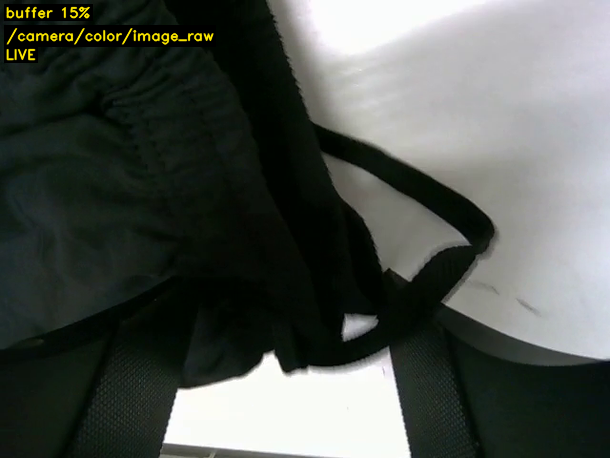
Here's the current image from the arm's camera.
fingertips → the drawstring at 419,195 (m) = 0.059
